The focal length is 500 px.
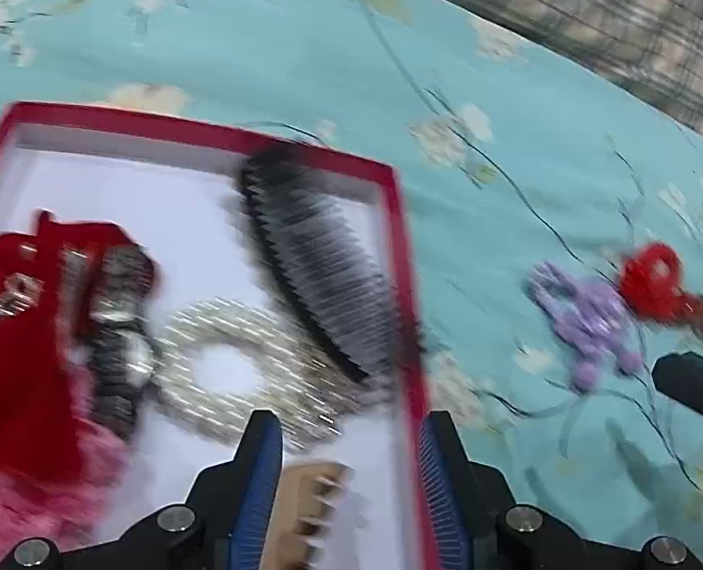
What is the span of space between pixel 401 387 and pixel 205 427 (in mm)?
87

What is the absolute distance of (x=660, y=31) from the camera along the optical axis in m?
0.45

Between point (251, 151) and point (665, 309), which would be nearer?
point (251, 151)

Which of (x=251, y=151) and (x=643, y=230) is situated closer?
(x=251, y=151)

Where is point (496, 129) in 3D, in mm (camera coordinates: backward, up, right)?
(-351, 118, 109)

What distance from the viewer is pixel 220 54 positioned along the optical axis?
27.5 centimetres

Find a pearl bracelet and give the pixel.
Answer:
[183, 382]

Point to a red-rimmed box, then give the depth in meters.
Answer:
(404, 294), 0.226 meters

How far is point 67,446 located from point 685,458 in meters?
0.34

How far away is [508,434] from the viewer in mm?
245

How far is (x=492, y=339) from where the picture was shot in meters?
0.27

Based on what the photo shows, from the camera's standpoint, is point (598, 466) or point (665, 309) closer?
point (598, 466)

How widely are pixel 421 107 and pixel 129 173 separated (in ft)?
0.66

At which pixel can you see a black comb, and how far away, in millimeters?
(327, 270), 227 millimeters

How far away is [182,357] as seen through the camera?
0.631 ft

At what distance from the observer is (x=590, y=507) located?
231 mm

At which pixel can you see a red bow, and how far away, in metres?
(6, 366), 0.122 metres

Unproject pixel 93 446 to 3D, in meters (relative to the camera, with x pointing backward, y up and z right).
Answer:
(-0.142, -0.053, -0.086)

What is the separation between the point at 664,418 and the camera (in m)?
0.27

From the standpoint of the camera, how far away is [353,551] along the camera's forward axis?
0.18 meters

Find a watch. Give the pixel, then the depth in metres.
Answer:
(119, 334), 0.177 metres

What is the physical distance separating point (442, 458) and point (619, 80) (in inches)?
22.21
